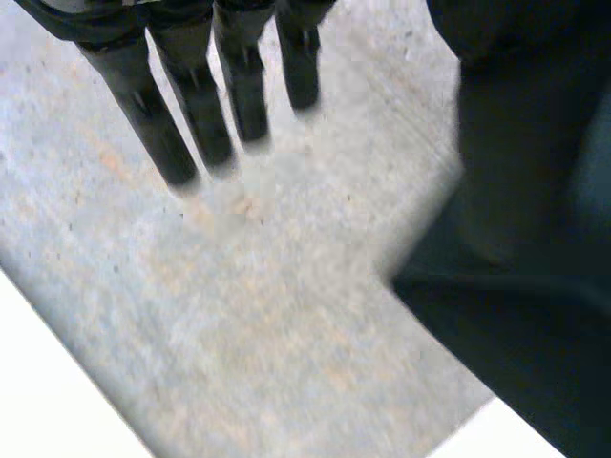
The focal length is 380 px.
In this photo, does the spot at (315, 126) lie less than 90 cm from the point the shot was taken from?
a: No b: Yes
b
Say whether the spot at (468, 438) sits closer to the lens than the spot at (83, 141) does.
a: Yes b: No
a
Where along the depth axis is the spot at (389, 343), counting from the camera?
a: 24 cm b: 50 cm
b
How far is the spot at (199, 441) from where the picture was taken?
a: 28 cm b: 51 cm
b
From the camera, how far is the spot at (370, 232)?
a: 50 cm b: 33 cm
a
